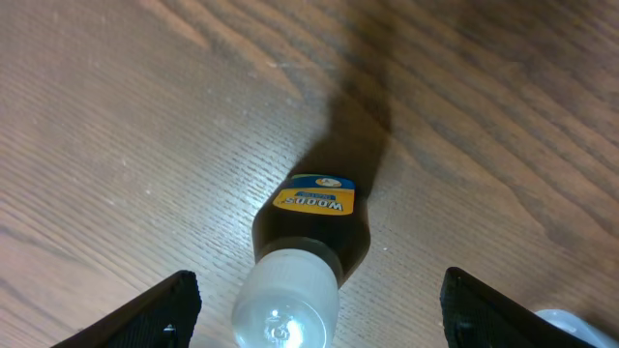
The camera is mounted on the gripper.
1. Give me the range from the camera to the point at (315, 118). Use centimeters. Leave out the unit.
17.9
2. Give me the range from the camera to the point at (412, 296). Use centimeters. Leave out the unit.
20.1
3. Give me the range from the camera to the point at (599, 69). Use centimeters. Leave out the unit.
15.4
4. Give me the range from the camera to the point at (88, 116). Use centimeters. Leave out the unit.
19.7
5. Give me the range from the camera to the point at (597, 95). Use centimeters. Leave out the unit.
15.7
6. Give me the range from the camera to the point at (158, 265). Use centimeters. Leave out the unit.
22.1
